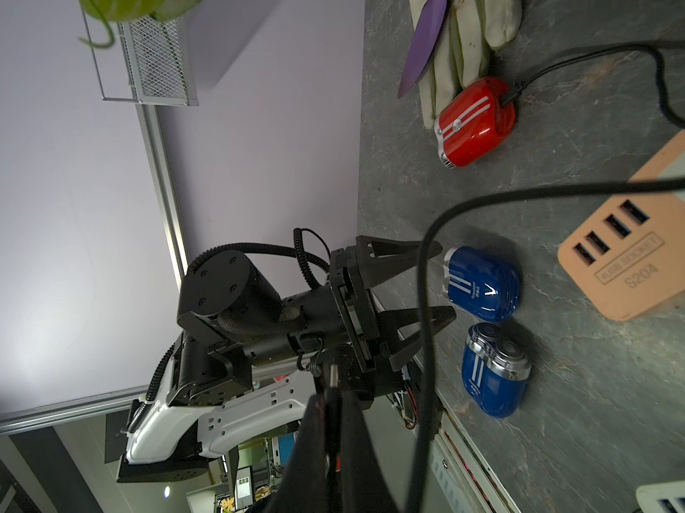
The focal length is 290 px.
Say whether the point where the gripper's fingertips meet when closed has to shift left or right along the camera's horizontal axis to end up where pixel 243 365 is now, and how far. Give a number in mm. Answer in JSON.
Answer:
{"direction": "left", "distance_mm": 83}

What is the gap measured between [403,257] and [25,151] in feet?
2.15

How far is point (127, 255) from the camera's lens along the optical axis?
57.7 centimetres

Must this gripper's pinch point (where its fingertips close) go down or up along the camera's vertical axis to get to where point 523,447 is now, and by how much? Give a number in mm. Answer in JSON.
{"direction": "down", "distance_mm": 112}

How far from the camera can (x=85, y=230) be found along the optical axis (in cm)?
53.6

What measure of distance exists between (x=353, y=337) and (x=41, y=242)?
0.66 meters

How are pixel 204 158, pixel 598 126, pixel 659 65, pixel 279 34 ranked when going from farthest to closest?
pixel 204 158, pixel 279 34, pixel 598 126, pixel 659 65

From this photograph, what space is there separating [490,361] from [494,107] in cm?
19.1

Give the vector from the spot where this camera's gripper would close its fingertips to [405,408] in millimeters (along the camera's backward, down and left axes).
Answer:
(-376, 179, -105)

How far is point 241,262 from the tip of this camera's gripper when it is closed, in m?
0.16

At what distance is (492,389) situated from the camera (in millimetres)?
256

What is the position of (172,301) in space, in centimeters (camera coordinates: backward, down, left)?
(-64.4, 9.6, 39.1)

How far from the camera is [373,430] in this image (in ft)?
2.18

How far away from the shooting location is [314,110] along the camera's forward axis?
0.56m

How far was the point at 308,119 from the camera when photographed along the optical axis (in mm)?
563

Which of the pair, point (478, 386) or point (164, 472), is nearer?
point (478, 386)

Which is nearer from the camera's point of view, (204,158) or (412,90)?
(412,90)

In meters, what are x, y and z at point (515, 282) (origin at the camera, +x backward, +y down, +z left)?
(-0.246, 0.020, -0.143)

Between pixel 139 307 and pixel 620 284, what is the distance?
77.1 centimetres

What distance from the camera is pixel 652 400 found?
0.581 ft

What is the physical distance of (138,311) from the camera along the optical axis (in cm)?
63.2

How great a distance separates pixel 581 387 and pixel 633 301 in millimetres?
93

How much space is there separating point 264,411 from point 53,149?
1.802 ft

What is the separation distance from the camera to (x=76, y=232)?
533 millimetres

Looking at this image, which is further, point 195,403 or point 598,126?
point 195,403

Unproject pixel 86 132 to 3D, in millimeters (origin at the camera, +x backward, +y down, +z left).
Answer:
(-475, -203, 448)

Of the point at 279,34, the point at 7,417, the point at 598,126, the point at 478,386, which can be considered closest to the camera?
the point at 598,126
